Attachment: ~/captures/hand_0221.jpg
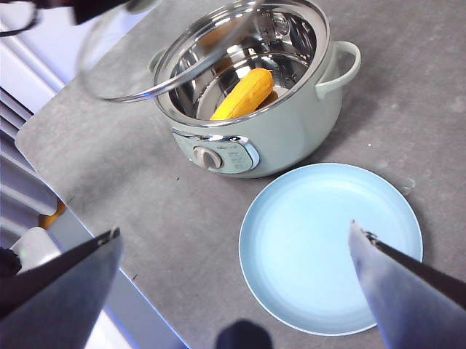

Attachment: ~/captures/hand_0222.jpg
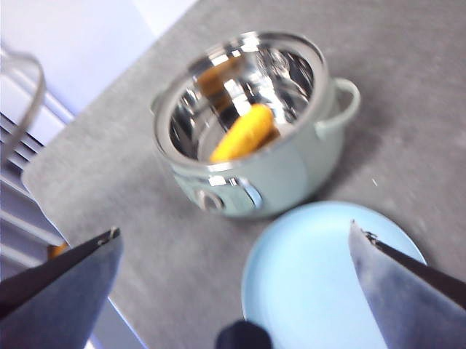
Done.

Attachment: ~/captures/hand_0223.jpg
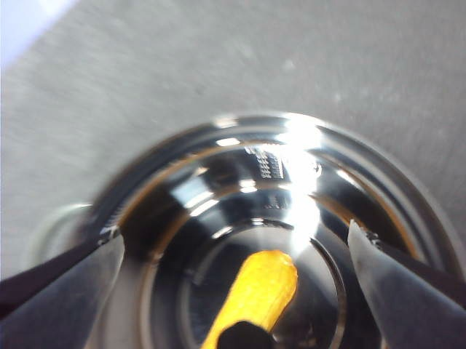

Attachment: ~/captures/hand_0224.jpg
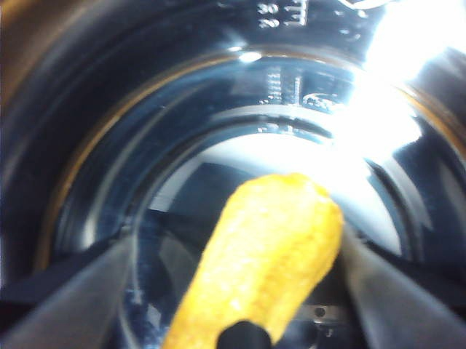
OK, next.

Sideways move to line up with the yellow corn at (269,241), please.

I'd say 10 millimeters to the right.

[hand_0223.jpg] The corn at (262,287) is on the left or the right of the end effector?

It's right for the corn at (262,287).

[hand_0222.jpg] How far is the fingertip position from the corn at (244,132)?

Estimated at 324 millimeters.

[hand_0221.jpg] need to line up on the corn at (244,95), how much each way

9 millimeters to the right and 9 millimeters up in the tool frame.

